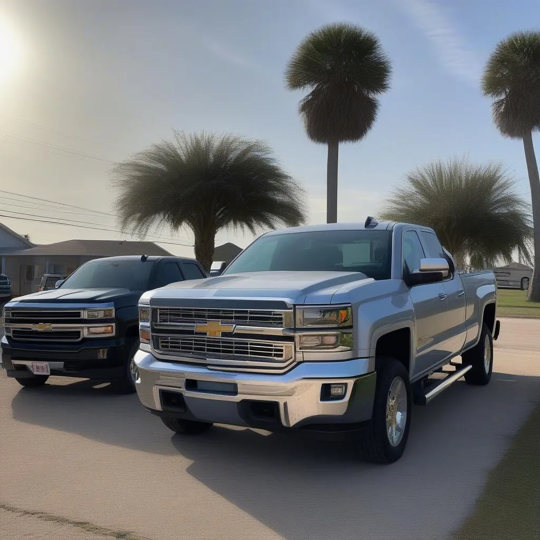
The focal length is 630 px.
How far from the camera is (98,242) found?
44.6m

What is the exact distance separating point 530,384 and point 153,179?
21686 millimetres

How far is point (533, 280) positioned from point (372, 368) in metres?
33.9

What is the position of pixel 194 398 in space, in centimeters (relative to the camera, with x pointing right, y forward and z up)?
(-58, 489, -99)

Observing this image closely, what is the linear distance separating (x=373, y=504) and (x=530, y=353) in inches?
366

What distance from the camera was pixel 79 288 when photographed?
9172mm

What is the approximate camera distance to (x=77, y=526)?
3998mm

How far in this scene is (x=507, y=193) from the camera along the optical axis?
3856 centimetres

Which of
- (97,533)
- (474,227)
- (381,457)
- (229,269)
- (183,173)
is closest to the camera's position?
(97,533)

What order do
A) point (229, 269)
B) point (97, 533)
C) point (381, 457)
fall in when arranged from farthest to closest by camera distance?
point (229, 269) → point (381, 457) → point (97, 533)

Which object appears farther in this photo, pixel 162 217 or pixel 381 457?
pixel 162 217

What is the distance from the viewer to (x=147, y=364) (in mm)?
5258

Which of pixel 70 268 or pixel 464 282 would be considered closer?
pixel 464 282

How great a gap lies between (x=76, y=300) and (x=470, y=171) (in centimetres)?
3570

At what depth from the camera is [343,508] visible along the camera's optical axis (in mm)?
4328

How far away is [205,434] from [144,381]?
48.8 inches

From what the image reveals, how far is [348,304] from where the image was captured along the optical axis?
4.68 meters

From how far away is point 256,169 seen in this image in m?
28.8

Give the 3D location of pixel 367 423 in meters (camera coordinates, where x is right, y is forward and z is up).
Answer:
(0.74, 4.82, -1.16)

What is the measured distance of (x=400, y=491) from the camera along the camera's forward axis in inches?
183

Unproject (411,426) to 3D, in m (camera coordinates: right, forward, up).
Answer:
(1.46, 6.59, -1.63)

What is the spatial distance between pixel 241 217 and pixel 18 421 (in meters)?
22.1
